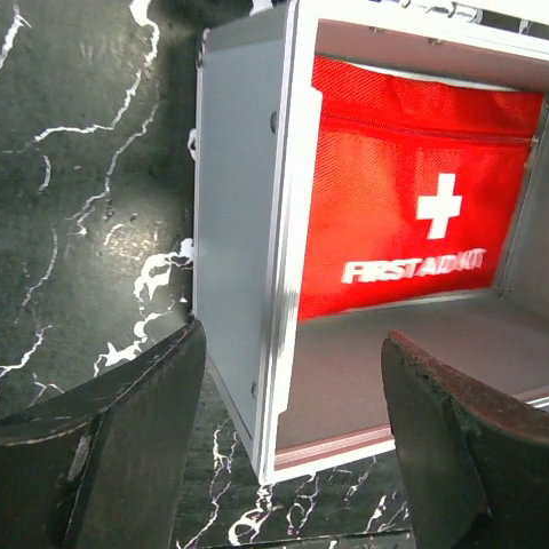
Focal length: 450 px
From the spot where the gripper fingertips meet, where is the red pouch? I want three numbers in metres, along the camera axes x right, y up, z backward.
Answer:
(0.068, 0.077, -0.090)
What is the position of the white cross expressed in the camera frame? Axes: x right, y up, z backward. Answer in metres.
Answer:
(0.083, 0.040, -0.253)
